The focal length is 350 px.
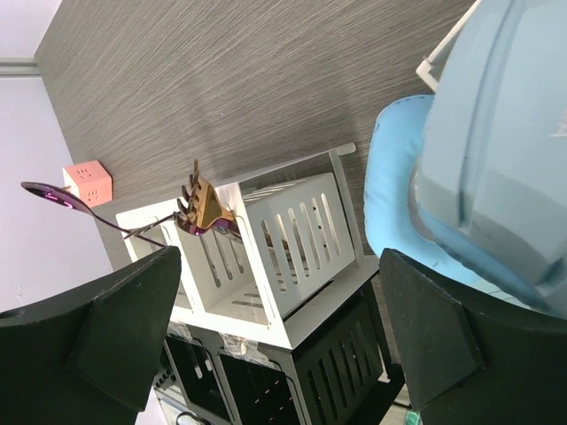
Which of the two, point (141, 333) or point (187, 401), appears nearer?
point (141, 333)

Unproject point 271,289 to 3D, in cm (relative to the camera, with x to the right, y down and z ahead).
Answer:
(-0.8, 4.8, 21.3)

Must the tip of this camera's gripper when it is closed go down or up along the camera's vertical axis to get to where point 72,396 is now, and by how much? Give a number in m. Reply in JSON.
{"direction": "down", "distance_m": 0.022}

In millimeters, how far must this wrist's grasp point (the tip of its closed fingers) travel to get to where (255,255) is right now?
57

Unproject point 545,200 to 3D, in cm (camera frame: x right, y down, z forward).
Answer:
(6.2, -0.3, 8.1)

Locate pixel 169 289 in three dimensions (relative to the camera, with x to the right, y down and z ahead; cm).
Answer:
(-4.5, 3.0, 13.6)

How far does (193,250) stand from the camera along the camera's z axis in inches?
10.48

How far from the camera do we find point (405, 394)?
32.9cm

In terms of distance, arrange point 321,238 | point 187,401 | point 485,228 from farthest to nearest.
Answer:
point 187,401 → point 321,238 → point 485,228

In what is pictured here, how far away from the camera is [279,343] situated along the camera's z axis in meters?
0.21

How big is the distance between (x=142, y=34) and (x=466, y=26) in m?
0.43

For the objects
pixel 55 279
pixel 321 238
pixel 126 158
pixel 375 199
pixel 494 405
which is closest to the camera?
pixel 494 405

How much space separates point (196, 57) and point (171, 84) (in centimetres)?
6.3

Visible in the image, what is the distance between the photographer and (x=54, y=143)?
2.389ft

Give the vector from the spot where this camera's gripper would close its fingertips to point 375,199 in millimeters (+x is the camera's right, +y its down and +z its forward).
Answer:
(55, -25, 50)

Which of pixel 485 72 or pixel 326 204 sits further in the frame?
pixel 326 204

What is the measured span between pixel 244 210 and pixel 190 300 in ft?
0.38

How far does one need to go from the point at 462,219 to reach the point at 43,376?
0.361 ft

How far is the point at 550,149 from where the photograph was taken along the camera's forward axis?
83 mm

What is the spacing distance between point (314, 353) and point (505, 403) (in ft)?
0.59

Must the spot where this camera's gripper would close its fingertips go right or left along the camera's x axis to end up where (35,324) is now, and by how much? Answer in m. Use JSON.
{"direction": "left", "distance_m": 0.044}

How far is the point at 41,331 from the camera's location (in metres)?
0.07

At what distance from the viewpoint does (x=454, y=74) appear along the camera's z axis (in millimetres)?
110

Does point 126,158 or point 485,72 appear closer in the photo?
point 485,72

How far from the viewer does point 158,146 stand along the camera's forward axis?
485mm

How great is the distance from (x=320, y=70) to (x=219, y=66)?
12.8cm

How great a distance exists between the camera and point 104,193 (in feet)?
2.06
